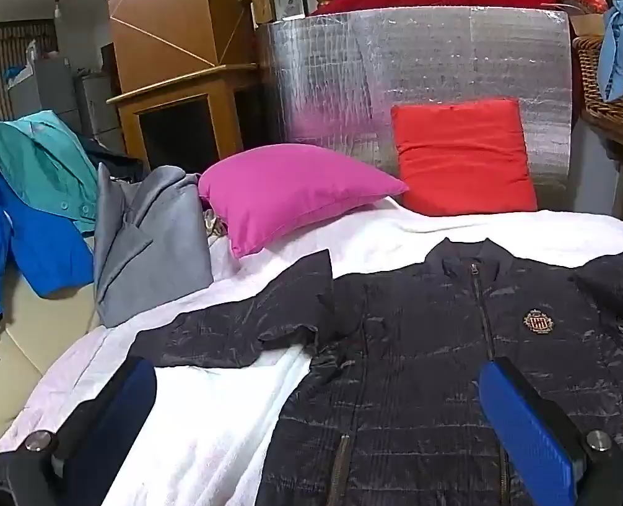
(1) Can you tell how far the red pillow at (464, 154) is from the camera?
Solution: 39.9 in.
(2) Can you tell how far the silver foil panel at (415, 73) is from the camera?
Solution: 42.4 in.
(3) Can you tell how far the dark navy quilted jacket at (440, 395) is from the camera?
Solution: 16.4 in.
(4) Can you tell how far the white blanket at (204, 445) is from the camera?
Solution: 16.2 in.
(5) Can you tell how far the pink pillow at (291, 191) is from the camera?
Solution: 30.1 in.
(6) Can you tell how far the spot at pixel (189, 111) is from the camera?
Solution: 42.4 in.
